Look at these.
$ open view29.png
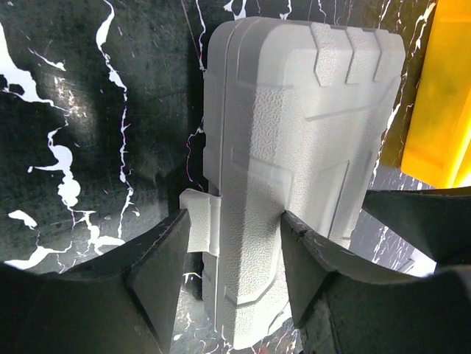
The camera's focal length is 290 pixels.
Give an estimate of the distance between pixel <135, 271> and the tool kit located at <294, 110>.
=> Roughly 87 mm
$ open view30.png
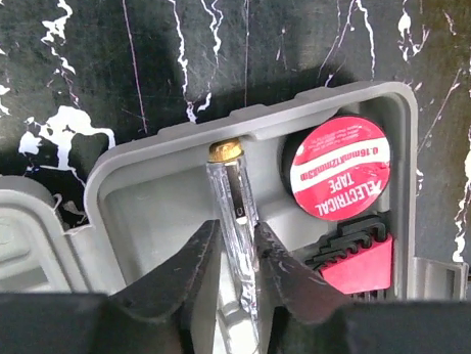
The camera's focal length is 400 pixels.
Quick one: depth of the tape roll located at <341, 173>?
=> Roughly 150 mm
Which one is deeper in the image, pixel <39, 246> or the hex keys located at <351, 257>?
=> The hex keys located at <351, 257>
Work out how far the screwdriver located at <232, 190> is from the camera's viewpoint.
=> Roughly 145 mm
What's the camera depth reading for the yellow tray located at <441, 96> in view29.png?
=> Roughly 287 mm
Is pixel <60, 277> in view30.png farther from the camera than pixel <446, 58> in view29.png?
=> No
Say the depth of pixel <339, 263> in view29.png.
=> Roughly 79 mm
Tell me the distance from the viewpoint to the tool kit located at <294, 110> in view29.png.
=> Roughly 121 mm
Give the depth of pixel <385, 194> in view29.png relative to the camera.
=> Roughly 225 mm
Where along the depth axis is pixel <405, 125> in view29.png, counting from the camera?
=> Roughly 329 mm
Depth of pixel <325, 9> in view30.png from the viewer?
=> Roughly 147 mm
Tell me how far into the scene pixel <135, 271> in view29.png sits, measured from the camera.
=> Roughly 72 mm
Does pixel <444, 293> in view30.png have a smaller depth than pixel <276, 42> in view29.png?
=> No
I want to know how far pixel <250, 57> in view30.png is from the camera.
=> Roughly 145 mm
